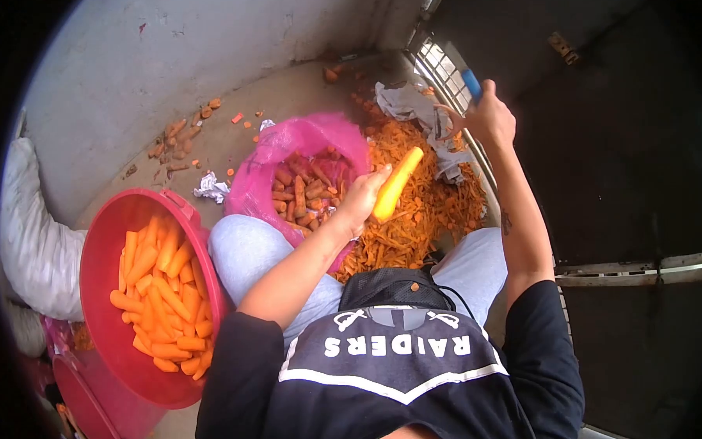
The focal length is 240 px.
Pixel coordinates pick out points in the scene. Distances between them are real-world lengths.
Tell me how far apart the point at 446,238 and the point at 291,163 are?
0.732 metres

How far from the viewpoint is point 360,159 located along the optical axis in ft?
2.482

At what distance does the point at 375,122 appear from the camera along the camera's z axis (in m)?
1.031

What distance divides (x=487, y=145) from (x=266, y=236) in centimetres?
38.9

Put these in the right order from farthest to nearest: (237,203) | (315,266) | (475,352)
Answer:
(237,203) > (315,266) > (475,352)

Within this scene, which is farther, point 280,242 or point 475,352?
point 280,242

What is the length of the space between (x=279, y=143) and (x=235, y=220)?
318 millimetres

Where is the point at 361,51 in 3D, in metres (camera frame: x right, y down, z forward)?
(0.044, -0.991, 1.150)

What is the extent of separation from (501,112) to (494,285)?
0.391 m

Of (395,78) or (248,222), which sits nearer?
(248,222)

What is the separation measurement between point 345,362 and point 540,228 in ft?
1.042

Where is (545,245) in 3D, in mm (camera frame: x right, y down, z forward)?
(278, 33, 259)

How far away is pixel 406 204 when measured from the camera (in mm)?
852

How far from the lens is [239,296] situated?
34.9 cm

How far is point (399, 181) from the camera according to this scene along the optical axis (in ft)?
1.126

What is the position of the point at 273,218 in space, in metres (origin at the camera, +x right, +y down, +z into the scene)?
(-0.216, -0.003, 0.641)

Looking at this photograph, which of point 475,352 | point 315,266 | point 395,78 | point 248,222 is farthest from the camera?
point 395,78

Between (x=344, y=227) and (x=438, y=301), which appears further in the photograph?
(x=438, y=301)

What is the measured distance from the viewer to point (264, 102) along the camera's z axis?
0.981m

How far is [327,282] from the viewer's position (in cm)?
45.7

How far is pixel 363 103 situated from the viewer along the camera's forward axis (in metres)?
1.056

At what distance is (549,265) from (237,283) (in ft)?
1.586

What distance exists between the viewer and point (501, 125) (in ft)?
1.001
